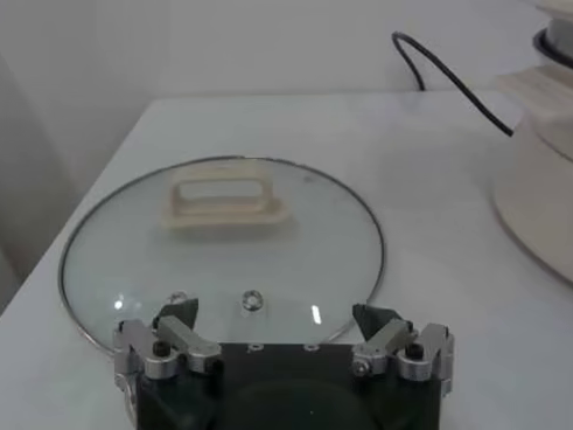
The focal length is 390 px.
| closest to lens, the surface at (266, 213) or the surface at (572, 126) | the surface at (572, 126) |
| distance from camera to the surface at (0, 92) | 58cm |
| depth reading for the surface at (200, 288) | 29cm |
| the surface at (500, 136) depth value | 51cm |
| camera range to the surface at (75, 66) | 57cm |
